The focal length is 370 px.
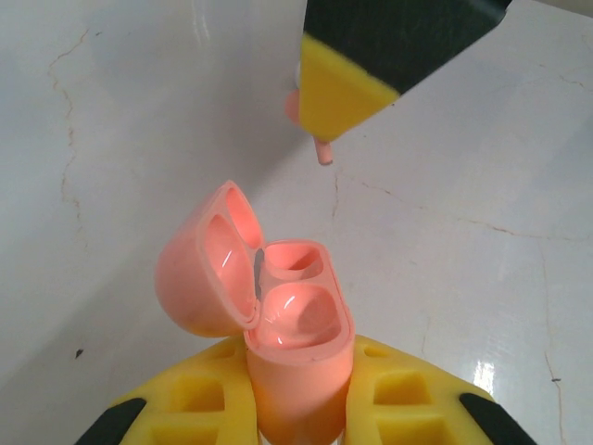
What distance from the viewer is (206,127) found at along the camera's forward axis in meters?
0.26

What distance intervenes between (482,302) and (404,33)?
0.16m

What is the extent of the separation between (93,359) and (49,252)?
0.213ft

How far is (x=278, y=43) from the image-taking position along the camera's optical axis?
33.9cm

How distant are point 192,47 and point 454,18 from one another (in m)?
0.28

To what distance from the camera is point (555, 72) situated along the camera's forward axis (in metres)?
0.37

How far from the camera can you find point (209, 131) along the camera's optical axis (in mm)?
256

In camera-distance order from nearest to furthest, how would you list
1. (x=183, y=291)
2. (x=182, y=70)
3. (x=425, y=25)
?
(x=183, y=291) < (x=425, y=25) < (x=182, y=70)

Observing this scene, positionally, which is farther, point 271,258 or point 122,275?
point 122,275

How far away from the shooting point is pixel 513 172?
26.7cm

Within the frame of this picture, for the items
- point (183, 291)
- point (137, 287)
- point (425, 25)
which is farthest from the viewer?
point (137, 287)

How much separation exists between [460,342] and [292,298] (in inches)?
5.45

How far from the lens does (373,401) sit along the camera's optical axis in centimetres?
6.1

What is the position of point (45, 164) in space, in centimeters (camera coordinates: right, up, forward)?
(-15.4, 3.4, 22.1)

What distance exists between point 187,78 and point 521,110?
0.29 meters

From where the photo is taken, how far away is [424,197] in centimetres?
24.2

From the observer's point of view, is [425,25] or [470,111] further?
[470,111]

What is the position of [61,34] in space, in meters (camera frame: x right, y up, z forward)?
(-0.200, 0.157, 0.306)

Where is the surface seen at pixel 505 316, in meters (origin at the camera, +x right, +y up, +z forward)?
(0.113, -0.052, 0.196)

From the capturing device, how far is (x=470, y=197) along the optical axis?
0.25 meters

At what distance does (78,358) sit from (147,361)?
0.03 meters

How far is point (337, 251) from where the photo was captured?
0.21 m

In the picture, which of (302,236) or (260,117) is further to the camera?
(260,117)
